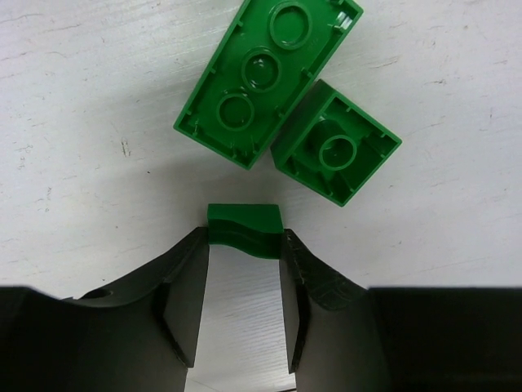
Would you say the green lego near 249,228 is narrower than 4 centimeters? Yes or no?

Yes

Image-space vertical direction needed to move the green lego near 249,228 onto the long green plastic brick near 274,49: up or down?

Up

